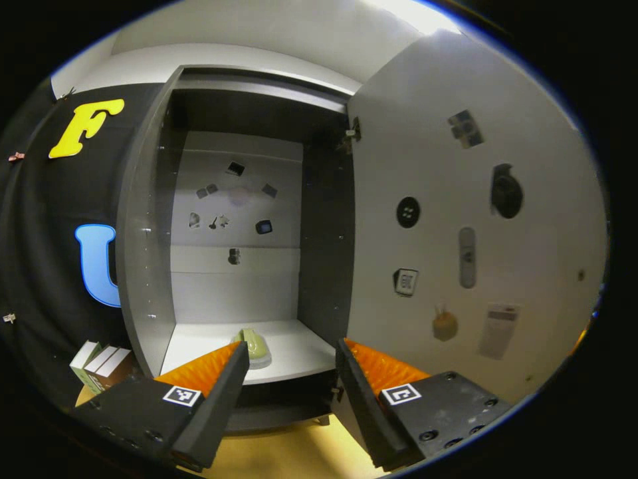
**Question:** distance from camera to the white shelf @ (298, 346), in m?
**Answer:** 0.423 metres, roughly.

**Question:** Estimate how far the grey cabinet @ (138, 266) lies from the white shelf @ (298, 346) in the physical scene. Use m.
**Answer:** That's roughly 0.374 metres.

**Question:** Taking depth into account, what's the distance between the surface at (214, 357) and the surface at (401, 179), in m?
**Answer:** That's roughly 0.306 metres.

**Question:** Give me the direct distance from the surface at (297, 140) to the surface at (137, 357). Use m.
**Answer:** 0.703 metres or so.

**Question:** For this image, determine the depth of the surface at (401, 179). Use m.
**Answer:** I'd estimate 0.273 metres.

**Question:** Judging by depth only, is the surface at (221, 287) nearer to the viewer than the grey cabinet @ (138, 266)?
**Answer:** No.

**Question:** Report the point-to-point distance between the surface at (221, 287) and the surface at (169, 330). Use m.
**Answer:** Estimated: 0.195 metres.

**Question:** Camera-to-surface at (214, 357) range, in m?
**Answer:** It's about 0.107 metres away.

